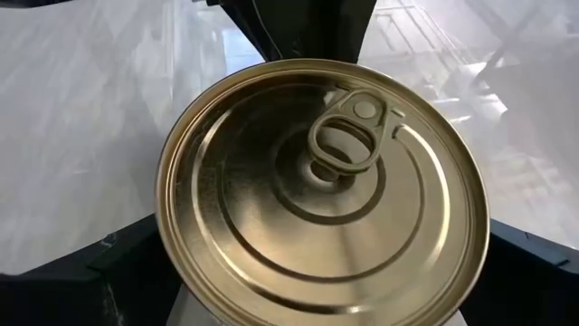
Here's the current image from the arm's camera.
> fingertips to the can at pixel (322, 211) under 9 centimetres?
yep
